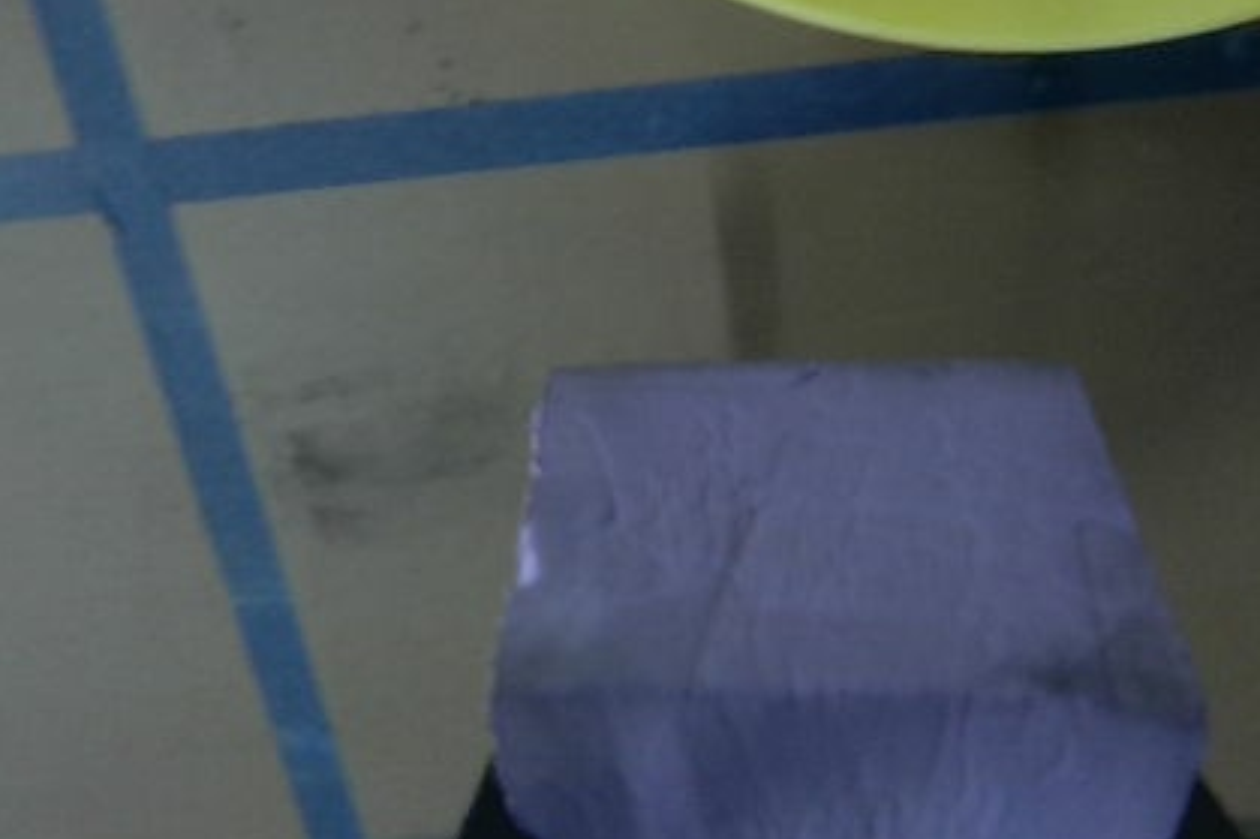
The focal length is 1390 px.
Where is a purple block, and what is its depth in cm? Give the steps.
Position in the image: (846, 684)
Opposite edges: (500, 658), (1186, 658)
Size in the image = 1186 − 500 = 686 px
True size ≈ 5.8 cm
Depth = focal length × true size / size in the image = 1390 × 5.8 / 686 = 11.8 cm
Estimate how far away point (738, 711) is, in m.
0.113
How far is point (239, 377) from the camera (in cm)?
21.4
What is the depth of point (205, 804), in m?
0.249
